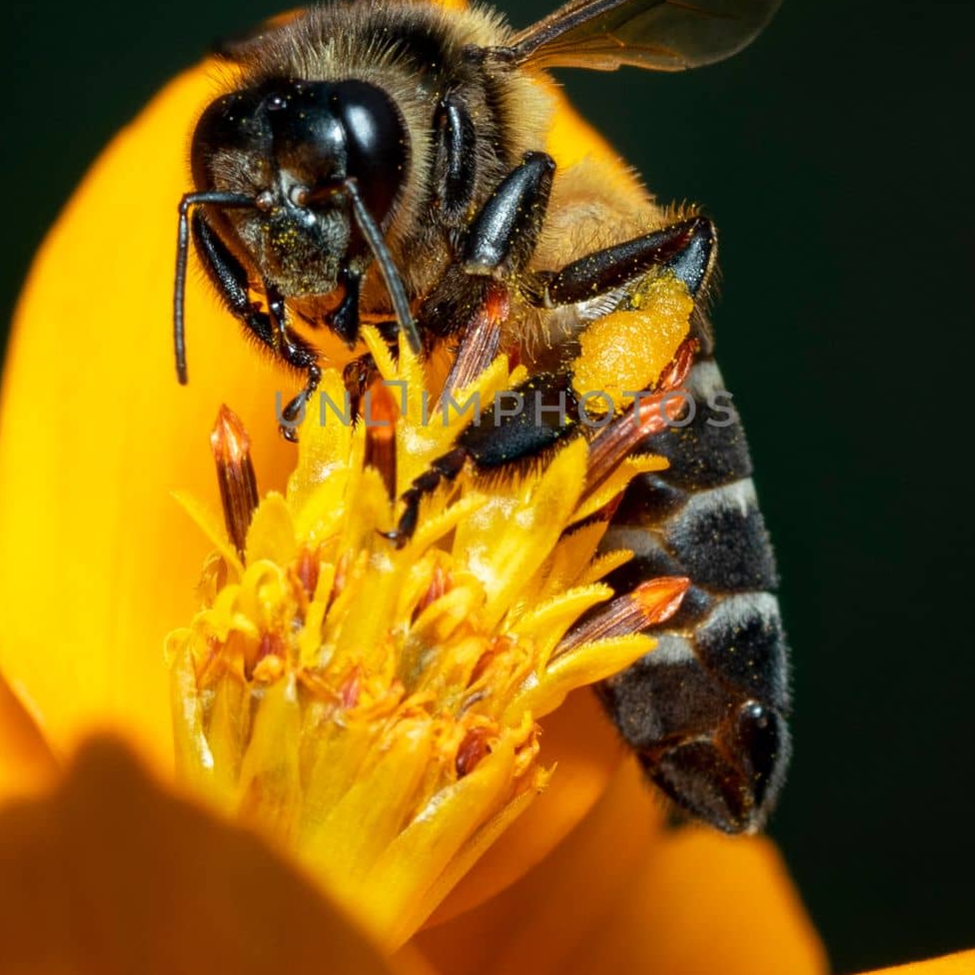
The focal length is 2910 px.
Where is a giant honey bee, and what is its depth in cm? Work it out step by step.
Position in the image: (486, 208)
Edges: (414, 0), (757, 823)
Size in the image = √((757 − 414)² + (823 − 0)²) = 892 px
True size ≈ 1.3 cm
Distance from the camera = focal length × true size / size in the image = 2910 × 1.3 / 892 = 4.2 cm
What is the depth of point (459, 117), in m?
0.042
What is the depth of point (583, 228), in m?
0.044
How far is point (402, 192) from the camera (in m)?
0.041
